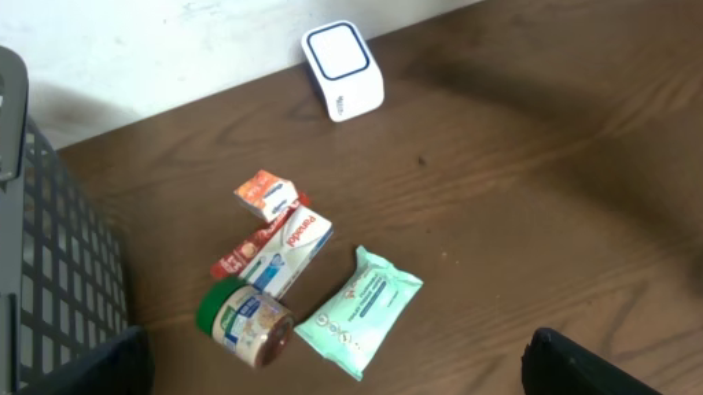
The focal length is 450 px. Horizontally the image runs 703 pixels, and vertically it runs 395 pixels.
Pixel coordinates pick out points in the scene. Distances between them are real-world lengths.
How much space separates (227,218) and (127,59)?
271mm

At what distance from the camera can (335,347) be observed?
18.55 inches

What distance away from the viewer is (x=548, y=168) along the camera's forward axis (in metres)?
0.604

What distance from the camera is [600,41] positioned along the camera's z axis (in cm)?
73.1

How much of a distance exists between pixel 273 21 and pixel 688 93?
0.619 m

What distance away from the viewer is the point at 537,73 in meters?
0.701

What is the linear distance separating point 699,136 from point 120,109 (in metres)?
0.832

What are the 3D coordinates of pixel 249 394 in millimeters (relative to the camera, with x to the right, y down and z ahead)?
(-109, 209, 469)

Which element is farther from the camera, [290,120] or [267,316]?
[290,120]

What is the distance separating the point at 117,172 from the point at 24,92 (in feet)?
1.047

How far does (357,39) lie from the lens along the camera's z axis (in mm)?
645

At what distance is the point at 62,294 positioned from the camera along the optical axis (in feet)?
1.082

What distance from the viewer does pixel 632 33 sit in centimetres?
73.7

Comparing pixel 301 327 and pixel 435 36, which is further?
pixel 435 36

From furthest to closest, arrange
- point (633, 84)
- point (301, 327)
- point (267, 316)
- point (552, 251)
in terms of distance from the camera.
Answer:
1. point (633, 84)
2. point (552, 251)
3. point (301, 327)
4. point (267, 316)

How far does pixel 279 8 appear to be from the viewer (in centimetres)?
65.3

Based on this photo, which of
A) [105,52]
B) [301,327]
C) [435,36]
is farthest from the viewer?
[435,36]

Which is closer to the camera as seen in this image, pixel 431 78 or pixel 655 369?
pixel 655 369

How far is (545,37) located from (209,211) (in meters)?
0.603

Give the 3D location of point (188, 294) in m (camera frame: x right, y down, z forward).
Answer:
(-0.198, 0.117, 0.532)

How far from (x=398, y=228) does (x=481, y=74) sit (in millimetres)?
306

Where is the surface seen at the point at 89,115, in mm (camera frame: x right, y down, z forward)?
(-396, -123, 654)

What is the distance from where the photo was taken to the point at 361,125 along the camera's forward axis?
26.03 inches
